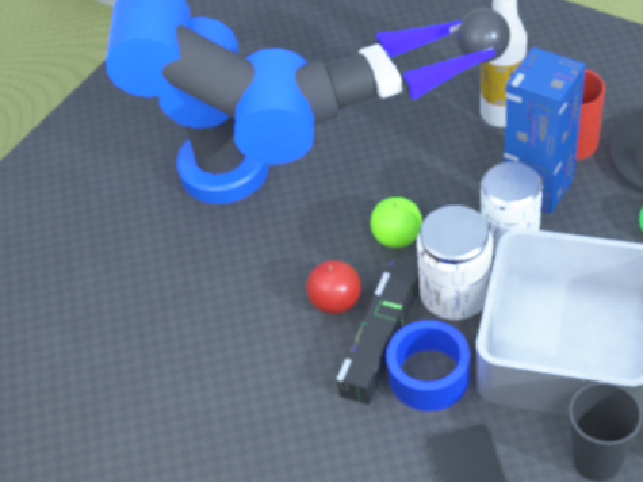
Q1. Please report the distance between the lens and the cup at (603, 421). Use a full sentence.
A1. Seen from the camera, the cup at (603, 421) lies at a depth of 4.1 feet.

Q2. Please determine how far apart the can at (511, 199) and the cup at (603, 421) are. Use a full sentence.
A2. The can at (511, 199) and the cup at (603, 421) are 1.0 feet apart.

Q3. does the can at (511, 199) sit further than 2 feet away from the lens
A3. yes

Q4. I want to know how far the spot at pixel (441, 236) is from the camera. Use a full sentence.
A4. The estimated depth of the spot at pixel (441, 236) from the camera is 4.4 feet.

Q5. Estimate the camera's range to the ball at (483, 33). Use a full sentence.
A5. From the viewpoint of this photo, the ball at (483, 33) is 4.6 feet away.

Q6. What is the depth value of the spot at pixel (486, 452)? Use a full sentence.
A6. The spot at pixel (486, 452) lies at roughly 4.2 feet from the camera.

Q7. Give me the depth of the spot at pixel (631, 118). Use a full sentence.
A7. Relative to the camera, the spot at pixel (631, 118) sits at a depth of 5.1 feet.

